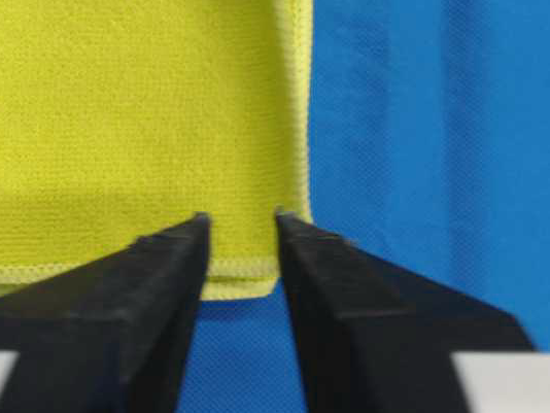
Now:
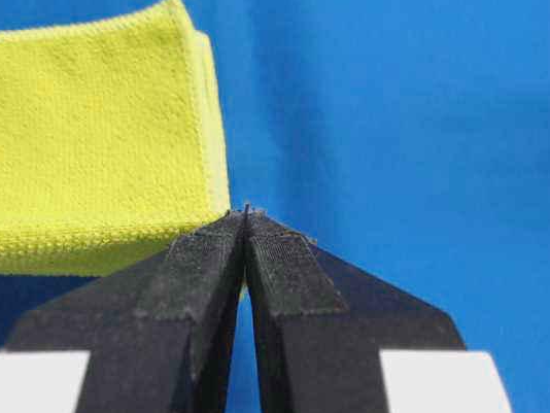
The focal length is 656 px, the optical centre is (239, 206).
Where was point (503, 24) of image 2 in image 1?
out of view
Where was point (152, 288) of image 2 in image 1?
on the gripper
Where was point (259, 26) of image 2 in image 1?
out of view
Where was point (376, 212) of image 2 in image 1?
out of view
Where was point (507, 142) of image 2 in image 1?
out of view
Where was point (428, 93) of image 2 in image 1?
out of view
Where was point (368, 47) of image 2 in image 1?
out of view
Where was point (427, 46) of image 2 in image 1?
out of view
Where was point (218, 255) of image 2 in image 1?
on the gripper
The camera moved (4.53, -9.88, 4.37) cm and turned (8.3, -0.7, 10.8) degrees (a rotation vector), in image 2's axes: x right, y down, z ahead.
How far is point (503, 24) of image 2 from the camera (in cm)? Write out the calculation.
Match in image 1: out of view, so can't triangulate
Estimated depth ≈ 20.6 cm
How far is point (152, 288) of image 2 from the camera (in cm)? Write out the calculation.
Match in image 1: it moves with the camera, so can't triangulate
Estimated depth ≈ 9.9 cm
